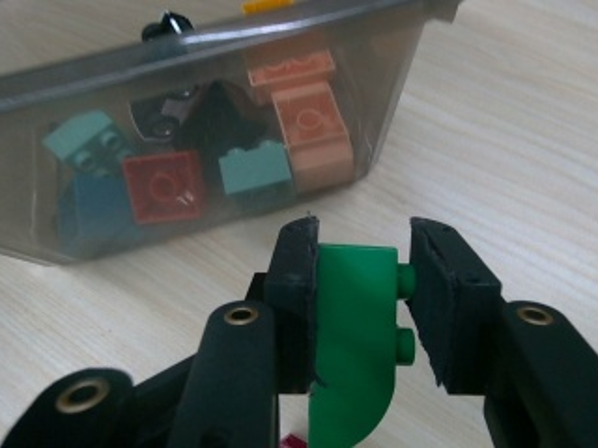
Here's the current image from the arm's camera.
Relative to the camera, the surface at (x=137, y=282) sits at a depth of 21.7 centimetres.
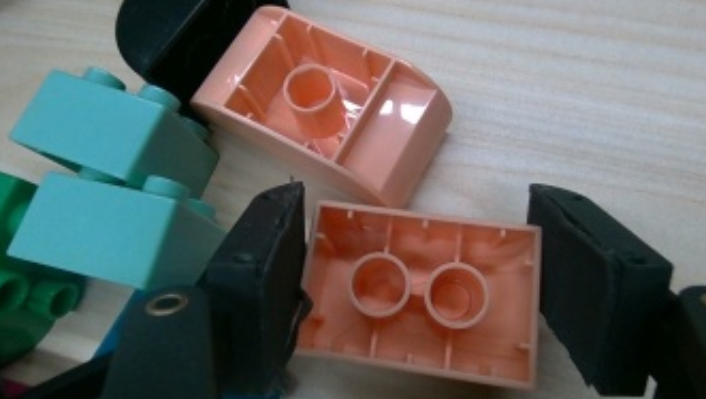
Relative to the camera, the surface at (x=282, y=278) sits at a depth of 7.8 centimetres.
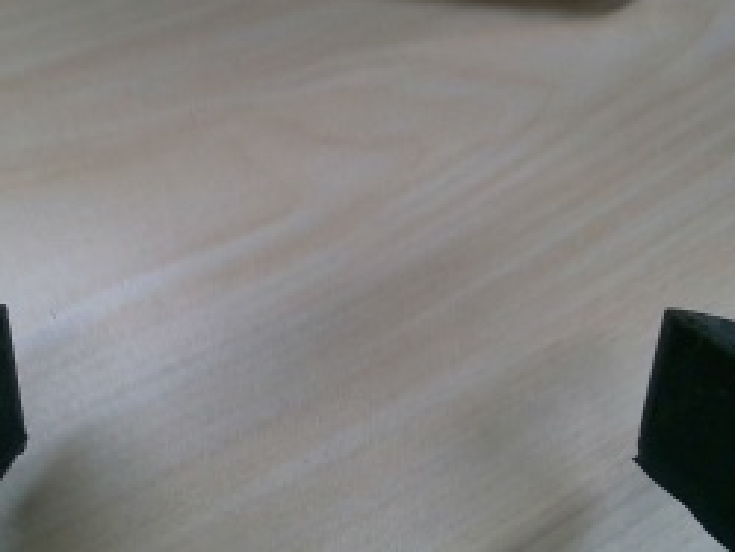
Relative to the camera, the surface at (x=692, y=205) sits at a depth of 15.4 centimetres.
